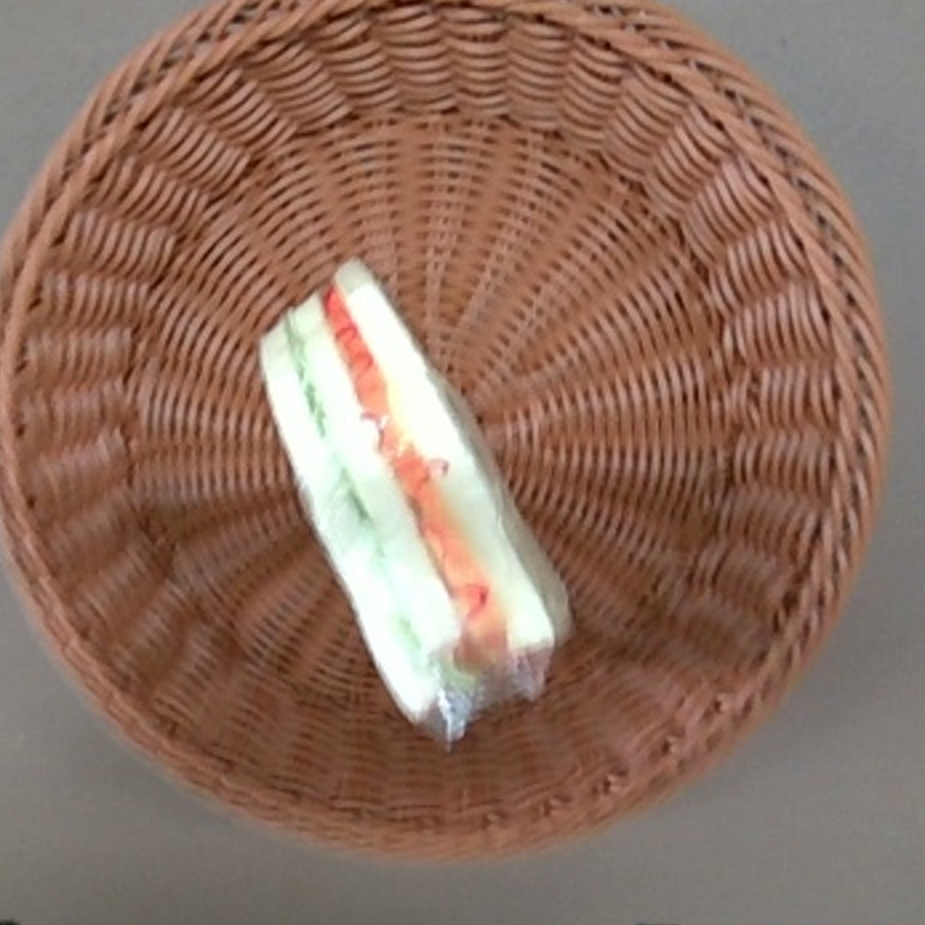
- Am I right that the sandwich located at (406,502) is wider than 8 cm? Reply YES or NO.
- NO
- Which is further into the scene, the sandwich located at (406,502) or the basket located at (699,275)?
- the basket
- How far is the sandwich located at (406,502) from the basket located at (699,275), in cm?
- 14.6 cm
